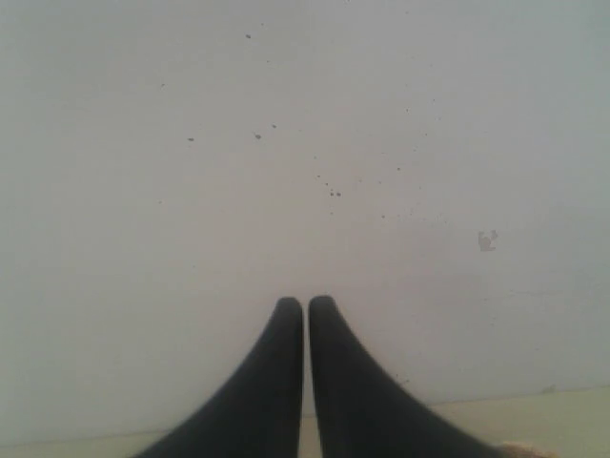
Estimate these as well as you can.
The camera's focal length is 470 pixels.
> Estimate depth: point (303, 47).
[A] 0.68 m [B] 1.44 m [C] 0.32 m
A
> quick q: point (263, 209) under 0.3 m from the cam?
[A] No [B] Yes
A
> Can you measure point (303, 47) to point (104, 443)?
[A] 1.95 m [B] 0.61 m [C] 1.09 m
B
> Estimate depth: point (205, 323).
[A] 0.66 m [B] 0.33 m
A
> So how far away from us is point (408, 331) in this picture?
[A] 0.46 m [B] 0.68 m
B
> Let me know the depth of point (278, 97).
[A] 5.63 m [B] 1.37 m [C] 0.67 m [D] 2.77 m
C
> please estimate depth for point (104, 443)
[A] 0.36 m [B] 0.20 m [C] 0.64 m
C
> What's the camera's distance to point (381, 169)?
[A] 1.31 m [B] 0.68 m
B
